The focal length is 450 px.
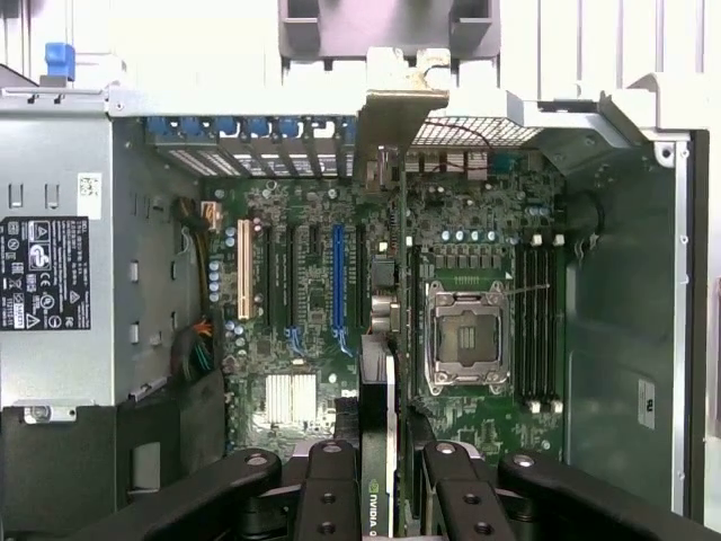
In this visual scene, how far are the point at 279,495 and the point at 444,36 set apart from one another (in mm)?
430

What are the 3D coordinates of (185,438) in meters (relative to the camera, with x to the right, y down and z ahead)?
(-0.117, 0.109, 0.295)

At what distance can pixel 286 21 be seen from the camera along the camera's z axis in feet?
1.217

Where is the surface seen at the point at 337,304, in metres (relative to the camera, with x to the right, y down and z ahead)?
(-0.019, 0.025, 0.389)

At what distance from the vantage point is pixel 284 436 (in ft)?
1.301

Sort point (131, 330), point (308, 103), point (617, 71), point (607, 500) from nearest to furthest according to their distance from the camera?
point (607, 500), point (308, 103), point (131, 330), point (617, 71)

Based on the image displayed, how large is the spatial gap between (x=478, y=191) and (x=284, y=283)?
0.633 feet

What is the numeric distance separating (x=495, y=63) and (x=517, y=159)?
0.104m

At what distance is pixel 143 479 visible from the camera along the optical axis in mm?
266

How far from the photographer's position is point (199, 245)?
383 millimetres

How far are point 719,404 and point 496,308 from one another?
0.564 ft

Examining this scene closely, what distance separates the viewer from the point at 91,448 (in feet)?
0.813

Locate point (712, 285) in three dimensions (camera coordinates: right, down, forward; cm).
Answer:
(20.4, 0.6, 25.4)

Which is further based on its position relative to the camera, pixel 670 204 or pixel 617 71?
pixel 617 71

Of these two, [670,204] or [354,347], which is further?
[354,347]

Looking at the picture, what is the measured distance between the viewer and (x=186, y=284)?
0.364 meters

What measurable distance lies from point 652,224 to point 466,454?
24.5 cm

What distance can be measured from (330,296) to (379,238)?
0.223 ft

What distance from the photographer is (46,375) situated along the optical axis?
247 millimetres

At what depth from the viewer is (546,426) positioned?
40.4 centimetres

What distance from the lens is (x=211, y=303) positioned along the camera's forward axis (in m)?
0.391

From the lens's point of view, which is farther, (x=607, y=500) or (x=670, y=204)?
(x=670, y=204)

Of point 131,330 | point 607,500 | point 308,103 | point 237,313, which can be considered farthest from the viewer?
point 237,313
